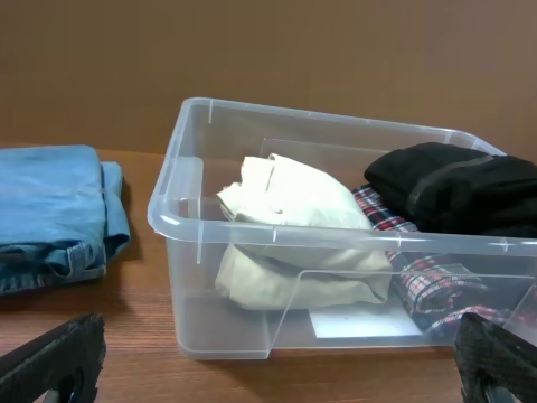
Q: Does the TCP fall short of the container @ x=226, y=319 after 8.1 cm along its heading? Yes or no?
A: Yes
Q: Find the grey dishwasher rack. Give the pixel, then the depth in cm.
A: I can't tell, because I don't see any grey dishwasher rack.
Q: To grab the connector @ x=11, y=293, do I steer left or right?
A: I don't see a connector.
